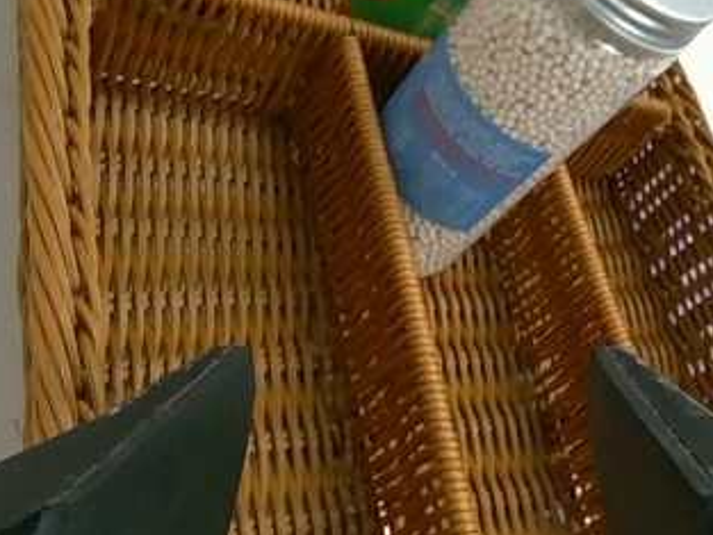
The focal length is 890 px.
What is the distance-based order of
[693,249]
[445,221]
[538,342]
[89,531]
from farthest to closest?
[693,249]
[538,342]
[445,221]
[89,531]

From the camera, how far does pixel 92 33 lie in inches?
11.89

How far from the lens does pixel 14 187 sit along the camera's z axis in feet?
0.96

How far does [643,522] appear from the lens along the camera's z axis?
103mm

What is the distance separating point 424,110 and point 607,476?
181mm

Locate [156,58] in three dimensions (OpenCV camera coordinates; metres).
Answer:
(-0.068, -0.072, 0.313)

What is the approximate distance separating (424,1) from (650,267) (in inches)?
6.70

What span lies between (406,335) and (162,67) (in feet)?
0.44

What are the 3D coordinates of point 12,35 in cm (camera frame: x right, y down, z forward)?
(-12.1, -8.2, 32.5)

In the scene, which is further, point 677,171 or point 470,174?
point 677,171

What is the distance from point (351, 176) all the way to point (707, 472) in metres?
0.23

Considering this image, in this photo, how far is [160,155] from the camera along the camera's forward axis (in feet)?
1.04

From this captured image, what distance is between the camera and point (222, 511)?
0.13 meters

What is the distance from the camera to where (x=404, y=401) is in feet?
0.87

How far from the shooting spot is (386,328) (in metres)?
0.28

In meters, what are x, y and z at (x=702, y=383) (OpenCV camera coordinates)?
(0.152, 0.051, 0.377)

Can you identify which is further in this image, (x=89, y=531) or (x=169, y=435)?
(x=169, y=435)

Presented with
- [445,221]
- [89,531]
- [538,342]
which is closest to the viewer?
[89,531]

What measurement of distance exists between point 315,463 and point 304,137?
4.86 inches

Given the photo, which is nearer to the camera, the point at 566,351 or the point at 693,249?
the point at 566,351

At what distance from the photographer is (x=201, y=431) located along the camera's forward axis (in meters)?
0.12

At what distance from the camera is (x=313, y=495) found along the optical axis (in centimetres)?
27.7

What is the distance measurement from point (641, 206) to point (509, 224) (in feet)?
0.30
